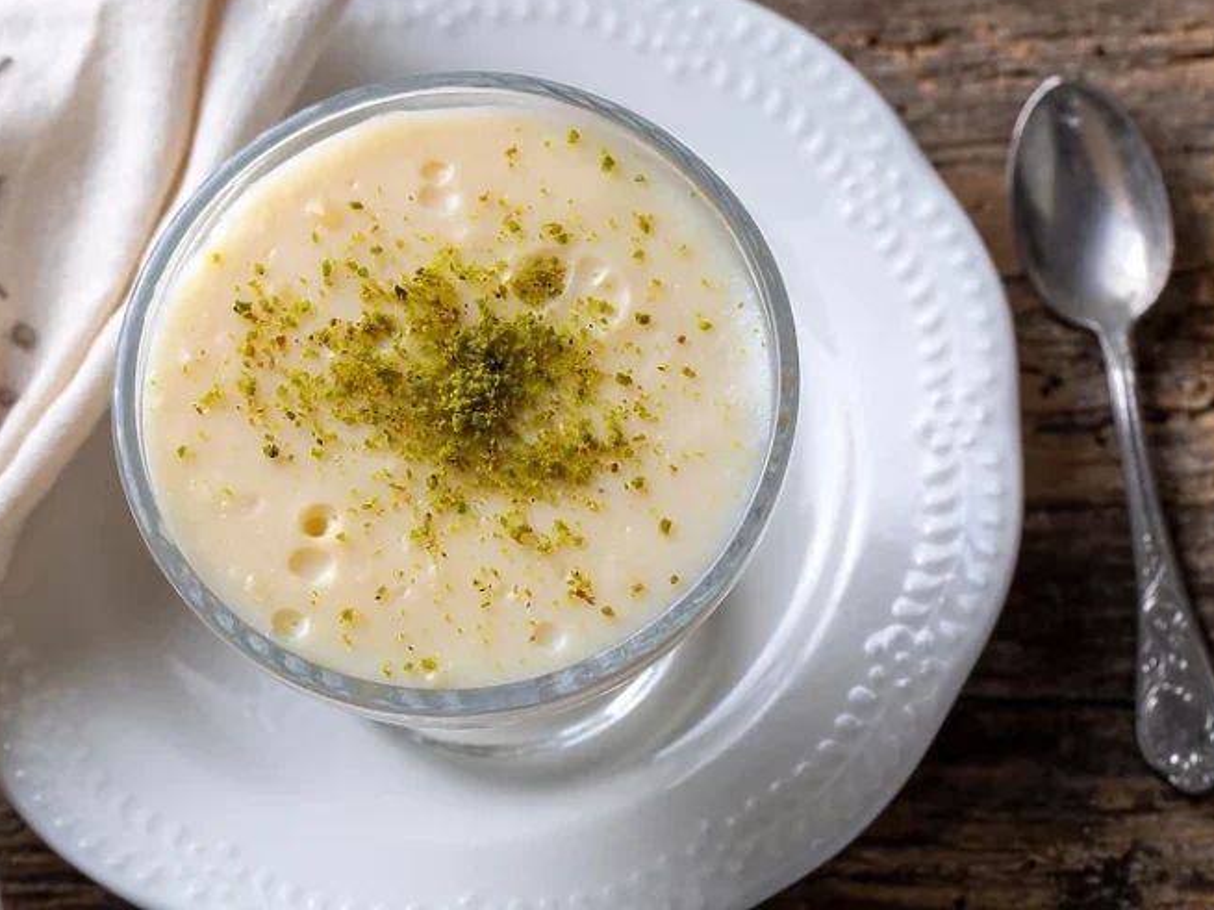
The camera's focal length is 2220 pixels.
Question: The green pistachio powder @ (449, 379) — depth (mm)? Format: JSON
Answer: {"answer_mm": 343}

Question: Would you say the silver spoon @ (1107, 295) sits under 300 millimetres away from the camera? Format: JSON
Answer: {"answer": false}

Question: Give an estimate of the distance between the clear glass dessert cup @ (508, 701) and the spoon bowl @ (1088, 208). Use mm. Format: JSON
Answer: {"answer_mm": 164}

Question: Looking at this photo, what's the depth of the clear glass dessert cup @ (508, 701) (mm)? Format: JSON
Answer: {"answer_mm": 328}

